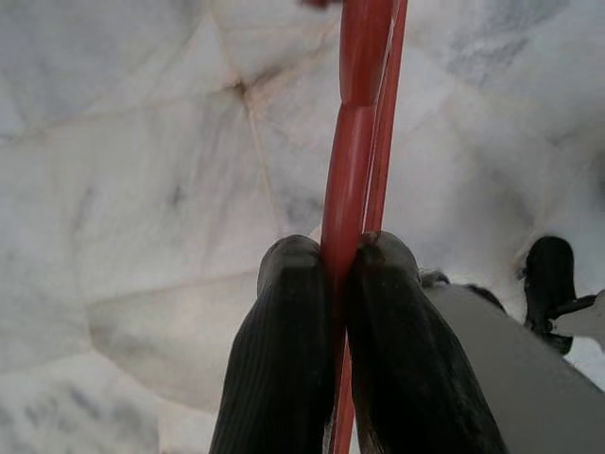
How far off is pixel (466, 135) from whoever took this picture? 63.0 cm
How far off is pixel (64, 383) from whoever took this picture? 69.2 cm
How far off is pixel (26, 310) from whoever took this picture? 69.0 cm
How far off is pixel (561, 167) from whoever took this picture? 62.4 cm
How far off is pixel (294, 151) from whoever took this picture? 64.7 cm
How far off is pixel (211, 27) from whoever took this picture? 64.9 cm
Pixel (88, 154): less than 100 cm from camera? yes
